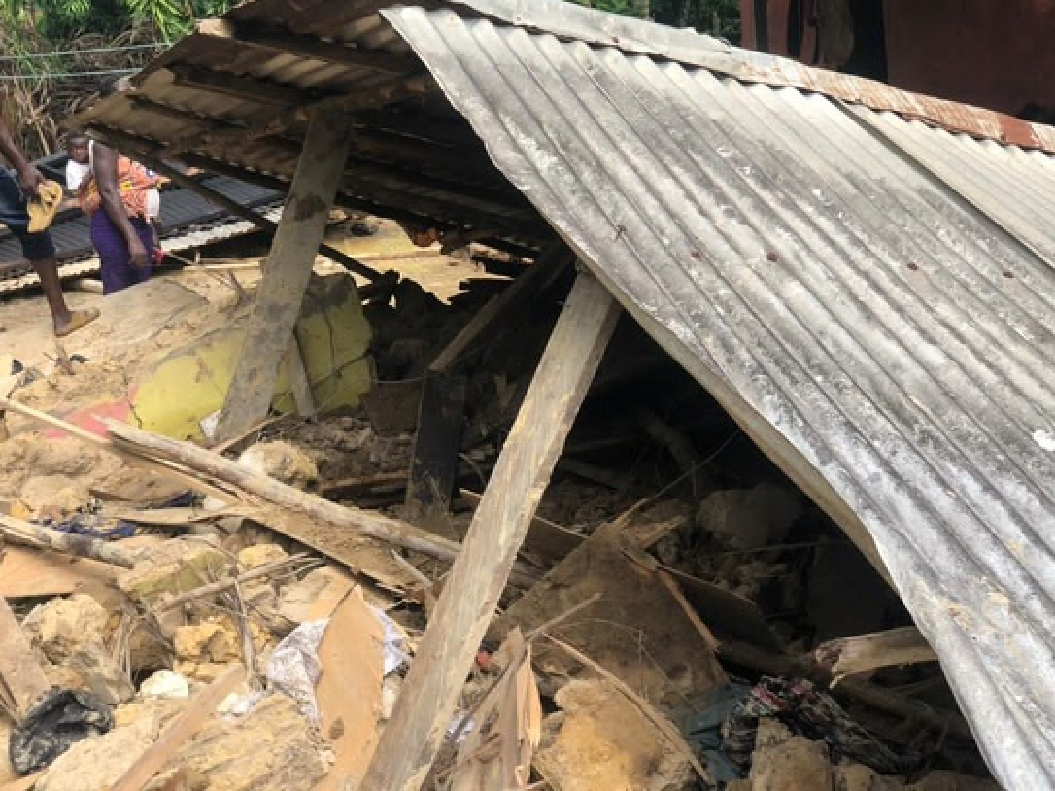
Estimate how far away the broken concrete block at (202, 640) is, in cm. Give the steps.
Opposite edges: (171, 642), (239, 642)
Physical span ≈ 22.7 cm
Apparent span = 239 - 171 = 68 px
Focal length ≈ 1130 px
Depth = focal length · physical span / apparent span = 1130 · 22.7 / 68 = 377.2 cm
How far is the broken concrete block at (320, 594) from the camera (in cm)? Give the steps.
Opposite edges: (281, 615), (350, 577)
Physical span ≈ 28.8 cm
Apparent span = √((350 - 281)² + (615 - 577)²) = 79 px
Depth = focal length · physical span / apparent span = 1130 · 28.8 / 79 = 411.9 cm
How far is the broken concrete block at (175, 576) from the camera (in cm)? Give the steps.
Opposite edges: (120, 589), (225, 551)
Physical span ≈ 39.8 cm
Apparent span = √((225 - 120)² + (589 - 551)²) = 112 px
Depth = focal length · physical span / apparent span = 1130 · 39.8 / 112 = 401.6 cm
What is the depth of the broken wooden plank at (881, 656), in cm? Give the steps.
Opposite edges: (817, 667), (926, 640)
Physical span ≈ 26.4 cm
Apparent span = √((926 - 817)² + (667 - 640)²) = 112 px
Depth = focal length · physical span / apparent span = 1130 · 26.4 / 112 = 266.4 cm
